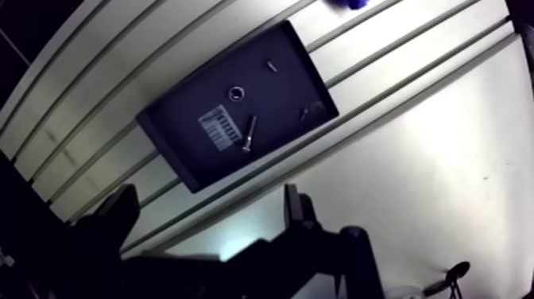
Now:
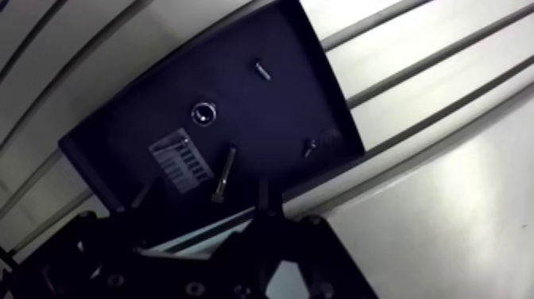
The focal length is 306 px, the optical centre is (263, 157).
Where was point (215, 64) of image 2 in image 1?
[242, 63]
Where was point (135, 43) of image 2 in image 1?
[189, 51]
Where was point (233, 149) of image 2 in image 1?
[255, 117]
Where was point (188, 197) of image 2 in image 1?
[225, 153]
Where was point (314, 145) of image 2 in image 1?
[306, 112]
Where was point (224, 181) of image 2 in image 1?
[249, 138]
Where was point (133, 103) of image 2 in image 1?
[189, 90]
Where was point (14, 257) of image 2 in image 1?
[71, 224]
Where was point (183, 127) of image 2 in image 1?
[222, 104]
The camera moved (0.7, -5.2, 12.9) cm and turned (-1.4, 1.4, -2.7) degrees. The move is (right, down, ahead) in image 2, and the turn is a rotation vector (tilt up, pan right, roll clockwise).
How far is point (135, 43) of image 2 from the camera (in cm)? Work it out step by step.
Same point in image 1: (189, 51)
Lens distortion: too large to triangulate
Estimated depth ≈ 20.2 cm
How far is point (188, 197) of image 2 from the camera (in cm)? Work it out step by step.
Same point in image 1: (225, 153)
Lens distortion: small
With the camera's turn undone = (225, 153) rotated by (1.4, -1.4, 2.7) degrees = (218, 144)
Shift in y = 144 - 197 = -53 px
Pixels from centre = 144 - 157 = -13 px
Depth = (focal length × move down - pixels from centre × move ahead) / shift = (306 × (-5.2) - (-13) × 12.9) / (-53) = (-1591.2 - (-167.7)) / (-53) = -1423.5 / (-53) = 26.9 cm
